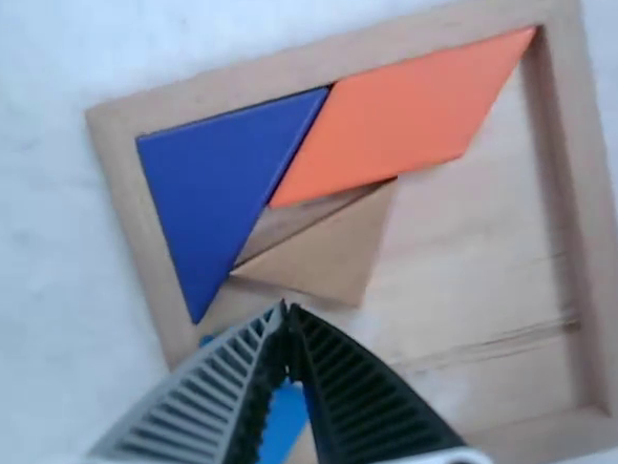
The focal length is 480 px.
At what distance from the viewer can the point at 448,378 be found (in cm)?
13.7

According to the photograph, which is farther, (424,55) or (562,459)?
(562,459)

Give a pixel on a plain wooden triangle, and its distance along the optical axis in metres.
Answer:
(319, 255), 0.125 metres

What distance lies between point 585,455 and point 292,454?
0.282 ft

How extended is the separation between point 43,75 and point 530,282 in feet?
0.442

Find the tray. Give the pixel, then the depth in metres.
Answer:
[566, 192], 0.124 metres

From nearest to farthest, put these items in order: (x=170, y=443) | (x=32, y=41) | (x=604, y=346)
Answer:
(x=170, y=443)
(x=32, y=41)
(x=604, y=346)

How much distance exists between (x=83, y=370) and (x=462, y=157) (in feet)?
0.380

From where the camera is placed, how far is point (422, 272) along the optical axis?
13.0 cm

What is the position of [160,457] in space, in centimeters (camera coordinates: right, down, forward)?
(-2.6, 3.9, 8.3)

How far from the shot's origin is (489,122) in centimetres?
12.2

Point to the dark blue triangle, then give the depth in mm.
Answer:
[218, 188], 121 mm

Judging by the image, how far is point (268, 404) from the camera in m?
0.108

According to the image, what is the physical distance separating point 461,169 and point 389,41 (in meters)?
0.037

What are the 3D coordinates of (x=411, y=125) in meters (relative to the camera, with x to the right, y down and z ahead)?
(0.025, -0.026, 0.118)

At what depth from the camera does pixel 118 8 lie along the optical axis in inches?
4.32

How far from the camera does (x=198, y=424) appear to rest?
0.090 meters

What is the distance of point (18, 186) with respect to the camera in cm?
12.1

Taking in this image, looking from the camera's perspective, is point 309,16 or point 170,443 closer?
point 170,443

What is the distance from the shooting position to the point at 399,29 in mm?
113
